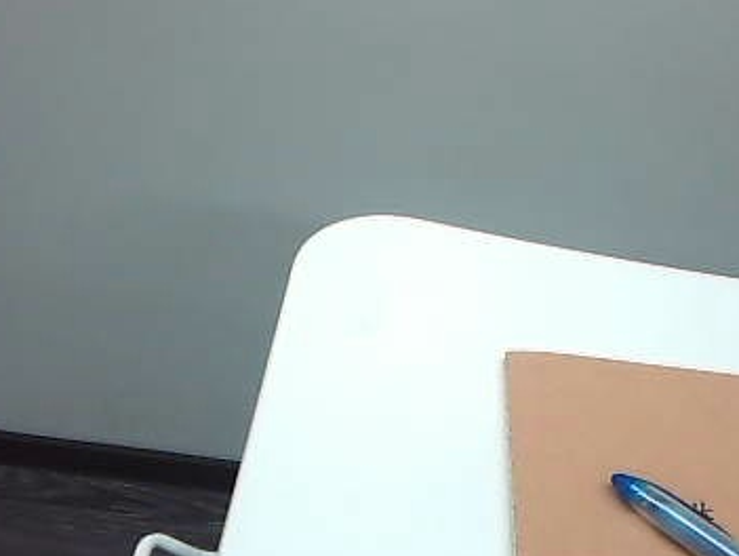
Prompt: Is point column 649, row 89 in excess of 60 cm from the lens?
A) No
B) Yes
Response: B

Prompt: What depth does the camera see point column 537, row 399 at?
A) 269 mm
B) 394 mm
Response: B

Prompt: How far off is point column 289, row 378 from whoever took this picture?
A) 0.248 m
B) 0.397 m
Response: B

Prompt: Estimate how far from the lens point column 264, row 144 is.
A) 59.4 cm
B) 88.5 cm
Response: B

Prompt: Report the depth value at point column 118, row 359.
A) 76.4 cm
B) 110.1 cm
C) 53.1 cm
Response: B

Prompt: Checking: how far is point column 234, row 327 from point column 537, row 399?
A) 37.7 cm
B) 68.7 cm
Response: B

